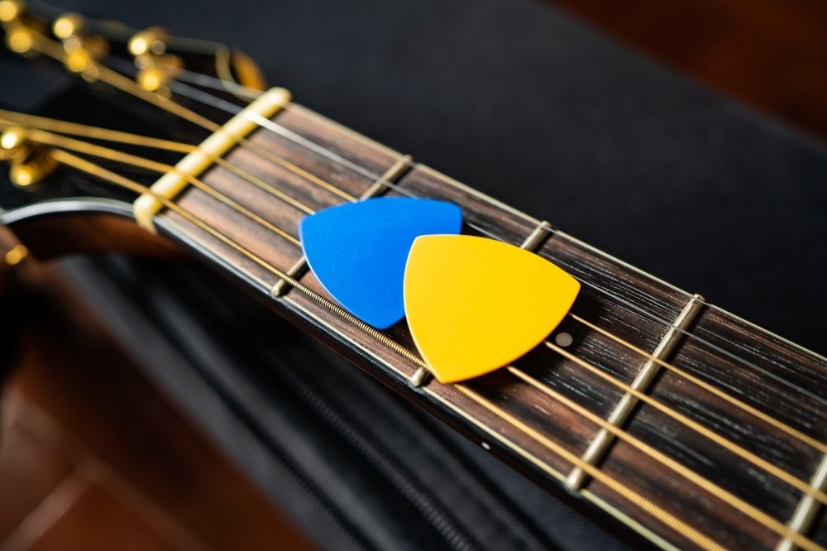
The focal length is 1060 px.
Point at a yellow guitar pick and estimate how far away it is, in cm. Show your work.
Pixel: (480, 303)
Opposite edges: (406, 306), (575, 298)
Apparent size = √((575 - 406)² + (306 - 298)²) = 169 px
Physical size ≈ 3.0 cm
Depth = focal length · physical size / apparent size = 1060 · 3.0 / 169 = 18.8 cm
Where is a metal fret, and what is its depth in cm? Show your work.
Pixel: (638, 385)
Opposite edges: (569, 488), (700, 296)
Apparent size = √((700 - 569)² + (488 - 296)²) = 232 px
Physical size ≈ 4.0 cm
Depth = focal length · physical size / apparent size = 1060 · 4.0 / 232 = 18.3 cm
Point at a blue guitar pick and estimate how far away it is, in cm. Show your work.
Pixel: (371, 250)
Opposite edges: (322, 283), (451, 203)
Apparent size = √((451 - 322)² + (283 - 203)²) = 152 px
Physical size ≈ 2.8 cm
Depth = focal length · physical size / apparent size = 1060 · 2.8 / 152 = 19.5 cm
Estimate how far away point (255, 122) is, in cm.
23.3
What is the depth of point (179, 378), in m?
0.265
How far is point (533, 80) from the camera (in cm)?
28.2
